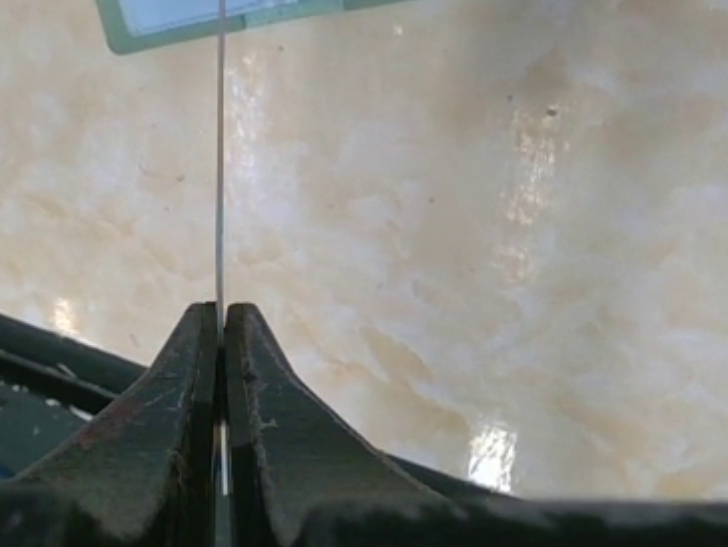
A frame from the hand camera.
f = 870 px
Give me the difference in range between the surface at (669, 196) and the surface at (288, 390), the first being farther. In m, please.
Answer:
0.153 metres
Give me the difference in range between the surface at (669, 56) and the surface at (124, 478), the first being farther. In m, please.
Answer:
0.164 metres
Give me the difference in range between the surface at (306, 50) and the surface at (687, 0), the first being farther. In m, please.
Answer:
0.048 metres
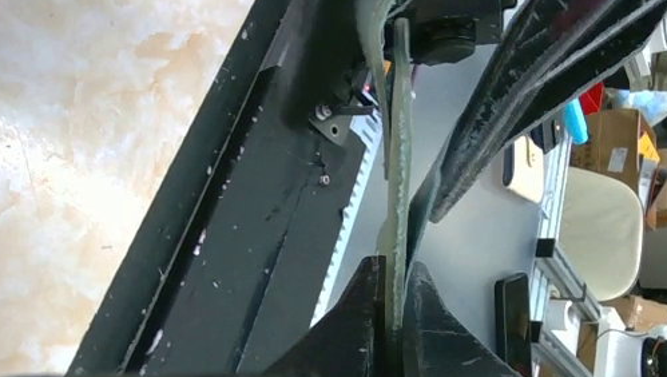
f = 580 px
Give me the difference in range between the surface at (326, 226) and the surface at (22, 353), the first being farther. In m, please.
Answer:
0.170 metres
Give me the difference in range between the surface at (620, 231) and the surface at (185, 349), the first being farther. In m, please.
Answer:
0.953 metres
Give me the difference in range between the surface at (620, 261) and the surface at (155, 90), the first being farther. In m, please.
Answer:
0.920 metres
